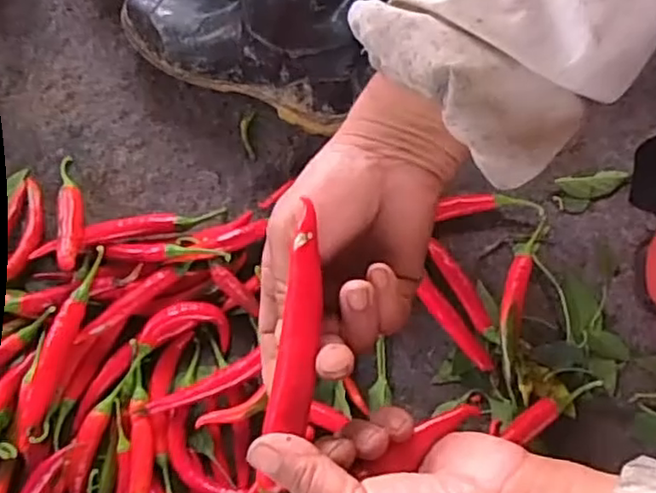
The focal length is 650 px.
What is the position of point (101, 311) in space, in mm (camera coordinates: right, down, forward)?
(-209, 60, 603)

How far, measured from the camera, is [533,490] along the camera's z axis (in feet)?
0.895

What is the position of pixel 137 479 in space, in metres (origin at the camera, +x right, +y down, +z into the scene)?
(-0.159, 0.194, 0.545)

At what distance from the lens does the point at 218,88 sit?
64.7cm

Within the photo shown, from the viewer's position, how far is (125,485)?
21.35 inches

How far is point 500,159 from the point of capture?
304 millimetres

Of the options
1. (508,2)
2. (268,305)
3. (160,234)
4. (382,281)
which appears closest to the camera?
(508,2)

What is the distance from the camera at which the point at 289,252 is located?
31.8 centimetres

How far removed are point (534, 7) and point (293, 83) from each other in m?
0.321

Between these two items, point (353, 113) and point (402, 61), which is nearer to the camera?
point (402, 61)

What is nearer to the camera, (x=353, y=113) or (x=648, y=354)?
(x=353, y=113)

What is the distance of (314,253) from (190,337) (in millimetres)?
318

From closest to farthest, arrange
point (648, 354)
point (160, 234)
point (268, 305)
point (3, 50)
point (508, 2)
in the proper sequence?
point (508, 2)
point (268, 305)
point (648, 354)
point (160, 234)
point (3, 50)

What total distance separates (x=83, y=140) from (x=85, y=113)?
2.8 centimetres

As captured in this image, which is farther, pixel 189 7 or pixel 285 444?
pixel 189 7

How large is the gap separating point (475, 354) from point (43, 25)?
21.88 inches

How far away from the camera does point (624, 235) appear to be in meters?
0.595

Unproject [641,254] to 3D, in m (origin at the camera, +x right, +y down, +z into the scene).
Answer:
(0.282, 0.007, 0.589)

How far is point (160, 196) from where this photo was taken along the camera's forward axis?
0.647 meters

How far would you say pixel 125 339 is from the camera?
23.82 inches

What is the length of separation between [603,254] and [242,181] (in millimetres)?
345

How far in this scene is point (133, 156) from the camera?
2.162ft

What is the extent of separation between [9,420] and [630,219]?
575 mm
